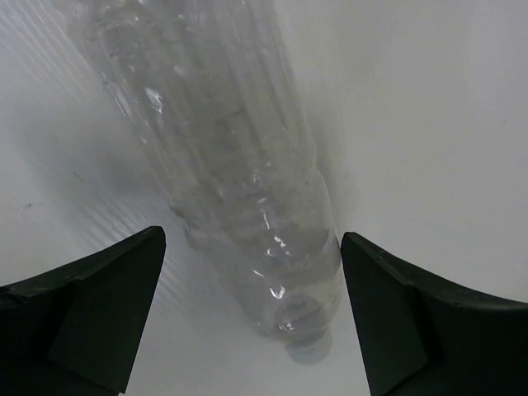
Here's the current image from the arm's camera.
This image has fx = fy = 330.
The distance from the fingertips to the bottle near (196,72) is 7.7 centimetres.
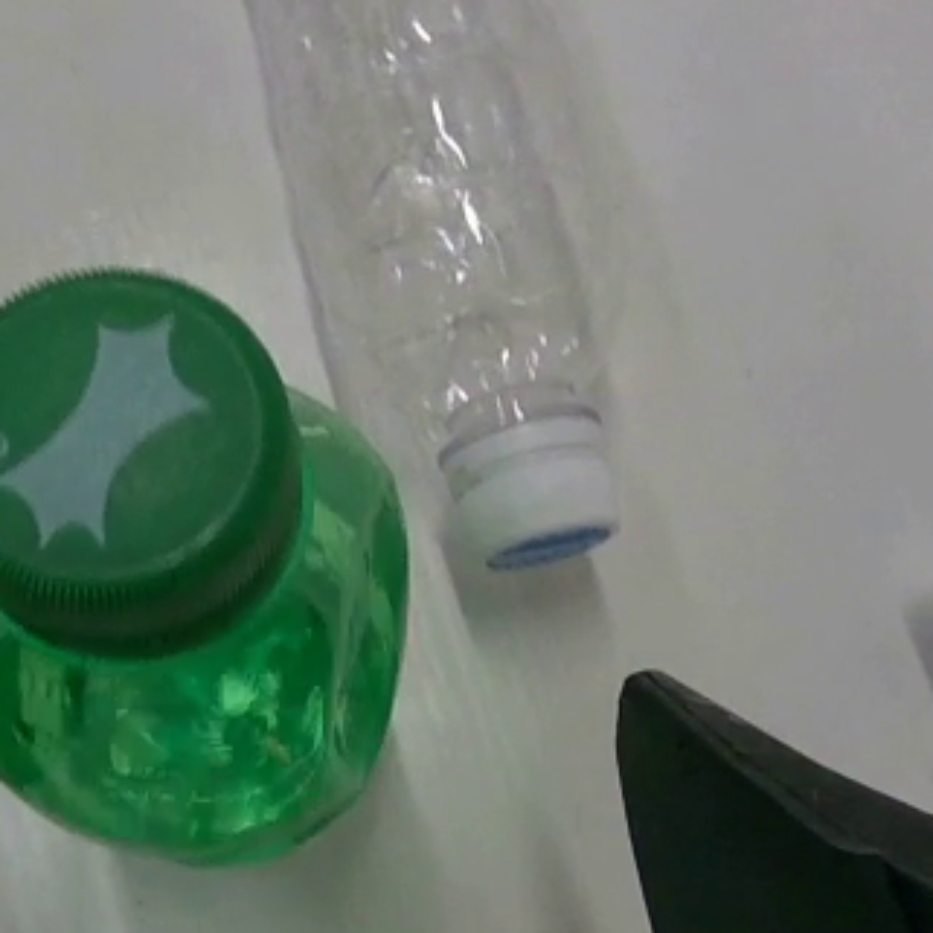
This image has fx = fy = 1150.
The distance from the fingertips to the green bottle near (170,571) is 6.5 centimetres.
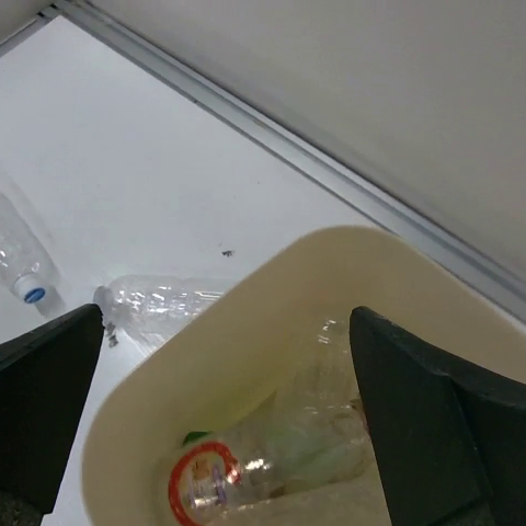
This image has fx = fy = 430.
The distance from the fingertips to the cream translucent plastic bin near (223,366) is 12.8 centimetres.
